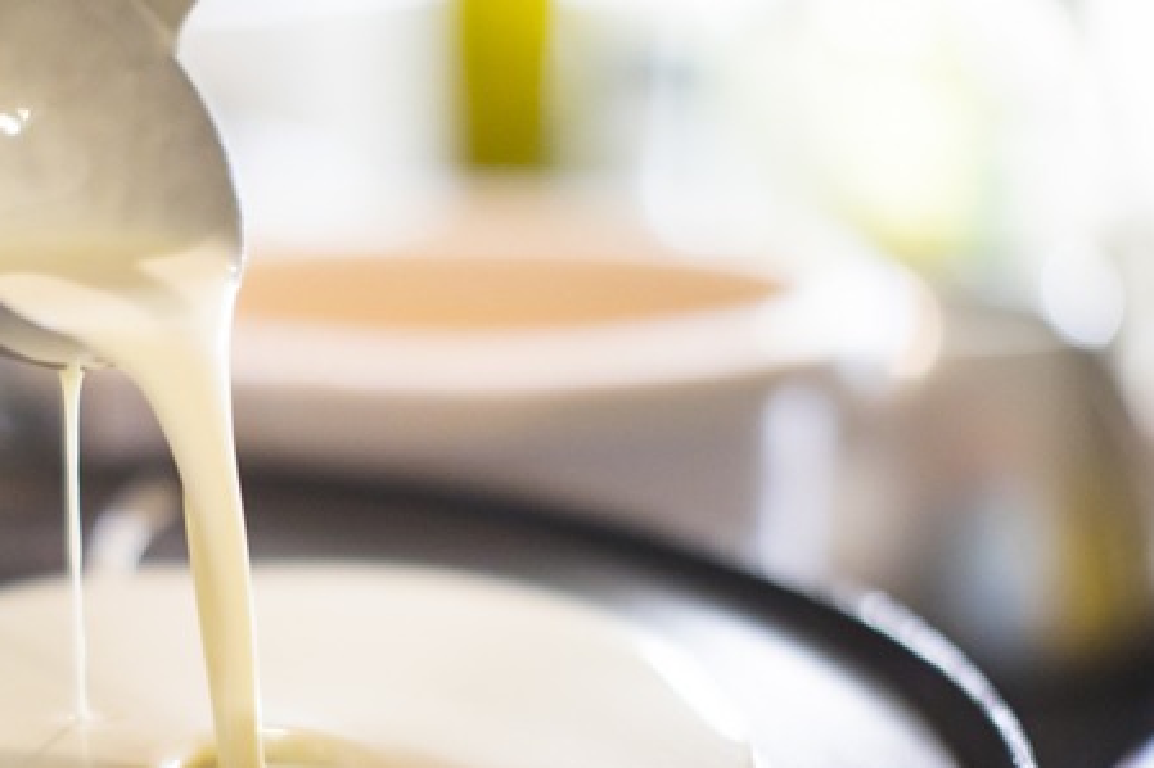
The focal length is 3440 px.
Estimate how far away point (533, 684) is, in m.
0.752
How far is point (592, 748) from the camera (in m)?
0.723
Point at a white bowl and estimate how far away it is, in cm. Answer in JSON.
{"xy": [564, 378], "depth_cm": 88.8}
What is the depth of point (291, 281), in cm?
103.2
